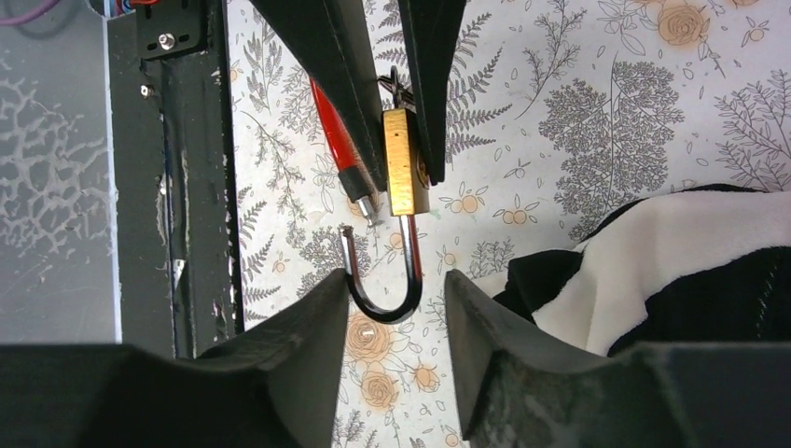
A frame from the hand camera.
For the fingers to line up with the black-and-white plush cloth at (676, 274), the hand should shift five inches right.
Along the gripper's pointing direction, the black-and-white plush cloth lies ahead of the fingertips by one inch.
Measured from the fingertips, the brass padlock at (408, 177) is two inches away.
